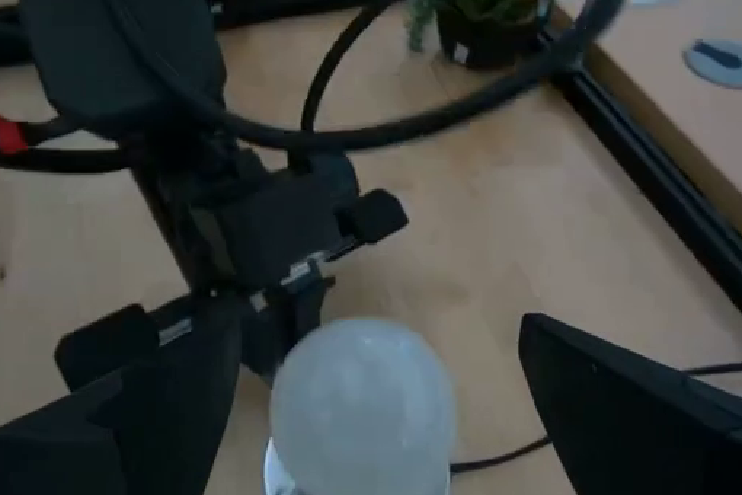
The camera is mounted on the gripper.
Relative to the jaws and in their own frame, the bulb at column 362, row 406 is 0.002 m left, 0.036 m down and 0.016 m forward.
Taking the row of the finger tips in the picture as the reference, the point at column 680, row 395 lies below it.
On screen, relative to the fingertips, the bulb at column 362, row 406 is lower.
